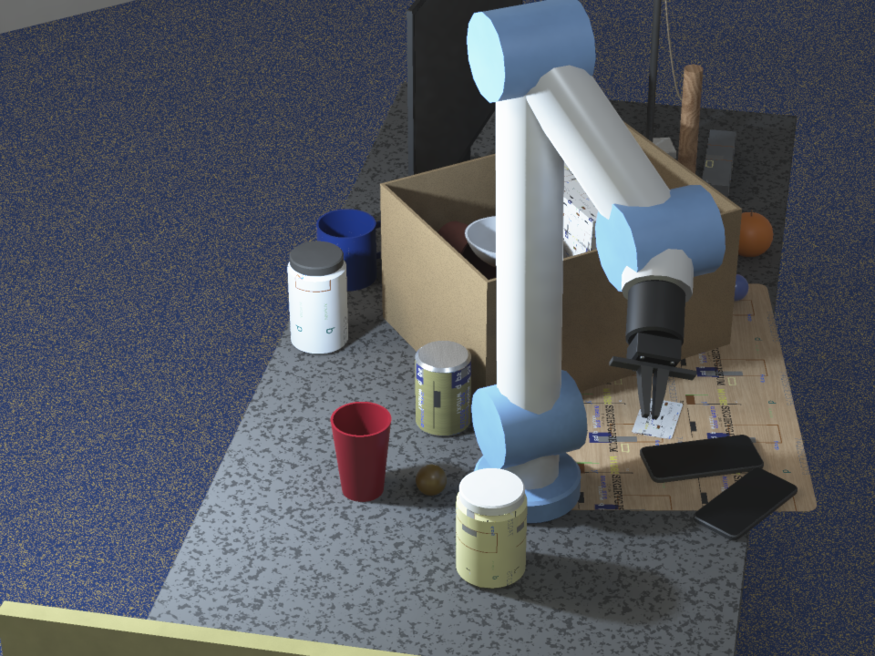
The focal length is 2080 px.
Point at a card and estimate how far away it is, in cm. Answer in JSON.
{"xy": [663, 423], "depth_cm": 279.4}
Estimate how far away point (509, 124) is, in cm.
236.6
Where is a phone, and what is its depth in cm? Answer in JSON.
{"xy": [745, 504], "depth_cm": 263.2}
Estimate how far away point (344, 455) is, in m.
2.61
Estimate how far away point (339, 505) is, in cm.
264.7
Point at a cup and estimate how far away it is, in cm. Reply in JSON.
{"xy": [361, 448], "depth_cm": 259.5}
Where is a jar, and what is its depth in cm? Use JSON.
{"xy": [318, 298], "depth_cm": 288.0}
